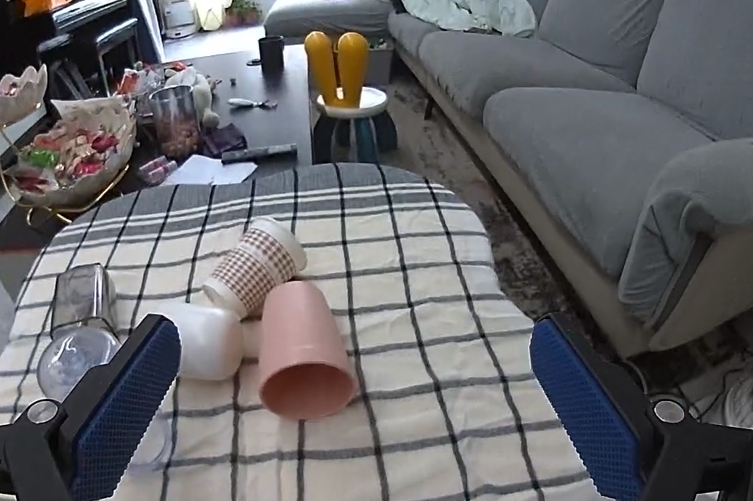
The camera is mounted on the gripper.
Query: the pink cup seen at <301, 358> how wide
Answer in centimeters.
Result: It measures about 6.6 cm.
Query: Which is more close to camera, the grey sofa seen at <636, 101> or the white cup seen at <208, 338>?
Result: Closer: the white cup
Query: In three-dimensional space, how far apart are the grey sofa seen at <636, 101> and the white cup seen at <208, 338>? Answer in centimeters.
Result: My estimate is 128.9 cm.
